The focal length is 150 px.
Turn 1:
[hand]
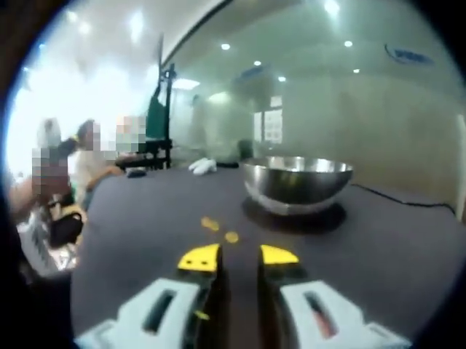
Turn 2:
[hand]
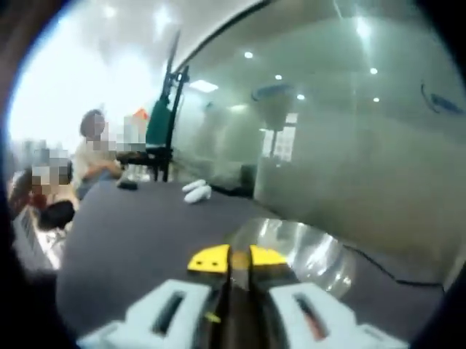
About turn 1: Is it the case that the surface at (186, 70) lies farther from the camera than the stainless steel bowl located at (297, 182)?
yep
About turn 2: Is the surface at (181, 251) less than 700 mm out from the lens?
yep
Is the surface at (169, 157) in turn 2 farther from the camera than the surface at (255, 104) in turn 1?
yep
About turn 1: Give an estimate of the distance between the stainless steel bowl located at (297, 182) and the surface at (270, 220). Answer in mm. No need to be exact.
approx. 96 mm
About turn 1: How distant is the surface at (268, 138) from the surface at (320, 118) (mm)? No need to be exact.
approx. 277 mm
